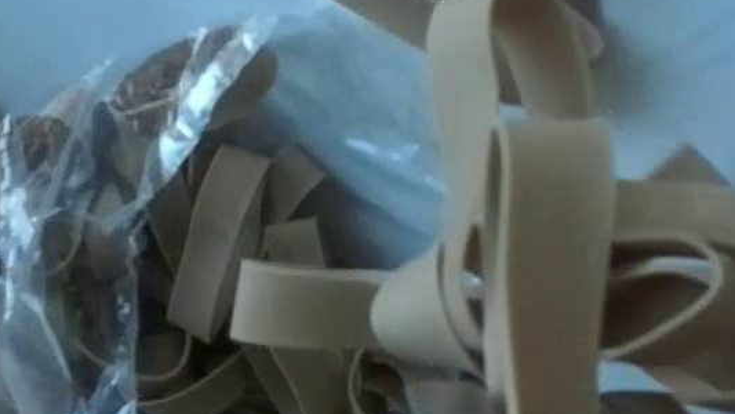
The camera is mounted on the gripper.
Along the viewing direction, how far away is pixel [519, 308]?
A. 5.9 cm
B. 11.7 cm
B

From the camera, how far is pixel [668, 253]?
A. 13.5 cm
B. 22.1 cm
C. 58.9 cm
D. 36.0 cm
A

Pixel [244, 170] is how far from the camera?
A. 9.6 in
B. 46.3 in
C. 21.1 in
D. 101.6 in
A

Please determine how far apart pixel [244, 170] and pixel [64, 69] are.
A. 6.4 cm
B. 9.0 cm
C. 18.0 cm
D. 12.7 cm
B

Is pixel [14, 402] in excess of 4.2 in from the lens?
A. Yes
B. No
A

